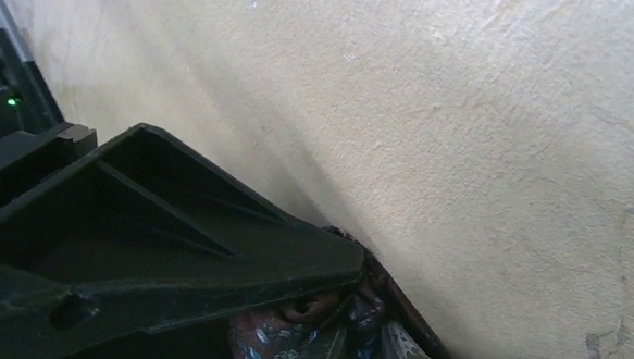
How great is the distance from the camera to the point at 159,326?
0.12m

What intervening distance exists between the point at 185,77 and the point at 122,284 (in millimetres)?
143

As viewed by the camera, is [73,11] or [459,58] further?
[73,11]

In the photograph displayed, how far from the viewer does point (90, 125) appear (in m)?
0.37

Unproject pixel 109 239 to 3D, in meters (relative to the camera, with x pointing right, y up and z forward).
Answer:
(-0.054, -0.016, 0.130)

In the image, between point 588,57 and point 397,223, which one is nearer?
point 588,57

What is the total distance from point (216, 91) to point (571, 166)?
6.06 inches

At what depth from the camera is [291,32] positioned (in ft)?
0.54

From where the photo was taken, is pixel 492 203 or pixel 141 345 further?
pixel 141 345

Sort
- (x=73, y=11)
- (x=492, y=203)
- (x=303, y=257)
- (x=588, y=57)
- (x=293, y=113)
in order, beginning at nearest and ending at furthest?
(x=588, y=57)
(x=492, y=203)
(x=303, y=257)
(x=293, y=113)
(x=73, y=11)

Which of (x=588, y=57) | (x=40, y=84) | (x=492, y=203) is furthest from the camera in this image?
(x=40, y=84)

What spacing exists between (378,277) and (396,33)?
0.244ft

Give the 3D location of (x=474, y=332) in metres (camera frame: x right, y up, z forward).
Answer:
(0.044, -0.043, 0.126)

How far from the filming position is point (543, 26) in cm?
9.7

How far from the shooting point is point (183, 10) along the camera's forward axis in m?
0.22

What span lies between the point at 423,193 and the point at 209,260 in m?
0.06

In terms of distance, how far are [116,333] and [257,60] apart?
109 mm

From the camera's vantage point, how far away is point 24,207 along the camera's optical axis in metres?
0.11

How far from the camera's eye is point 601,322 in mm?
97

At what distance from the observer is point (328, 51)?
15.1 cm

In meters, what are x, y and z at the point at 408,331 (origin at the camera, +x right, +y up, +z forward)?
(0.029, -0.048, 0.143)

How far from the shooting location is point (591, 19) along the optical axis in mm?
89

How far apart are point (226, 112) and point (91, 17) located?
163 mm
